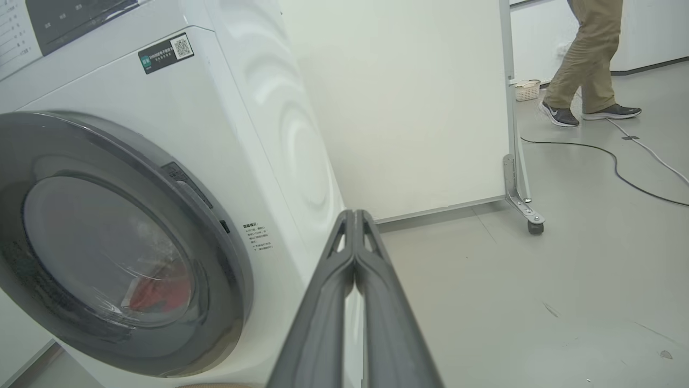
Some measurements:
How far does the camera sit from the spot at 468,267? 774 mm.
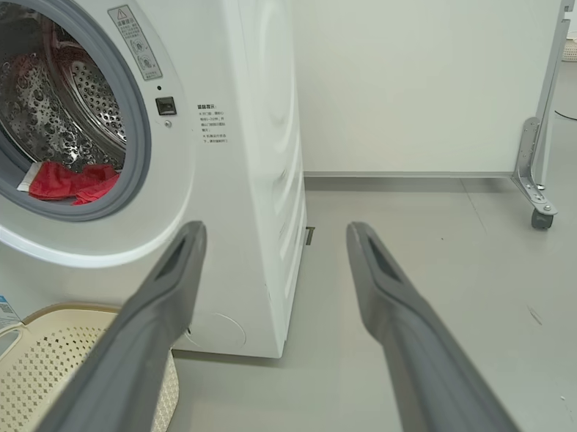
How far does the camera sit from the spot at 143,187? 470 mm.
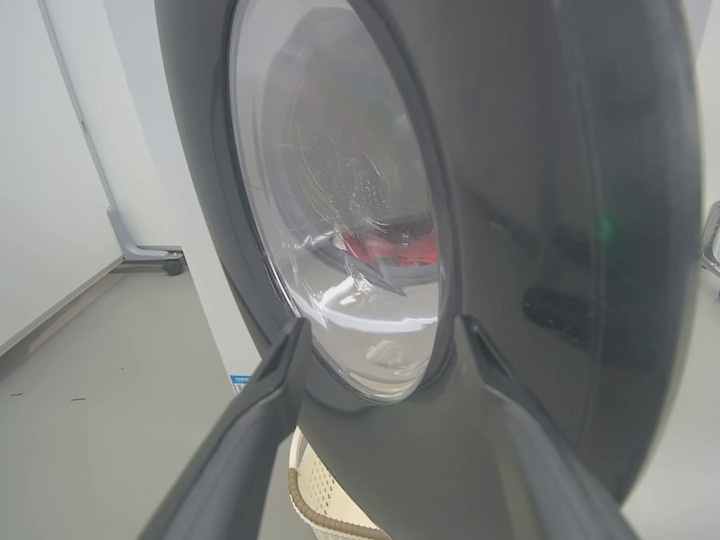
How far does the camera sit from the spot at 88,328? 1009 mm.
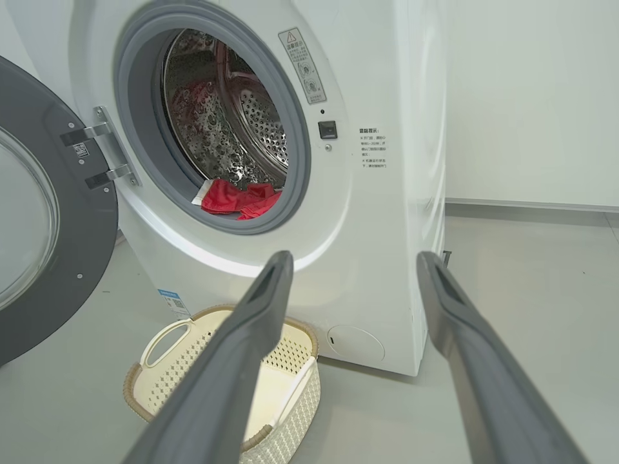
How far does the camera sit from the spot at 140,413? 456 mm.
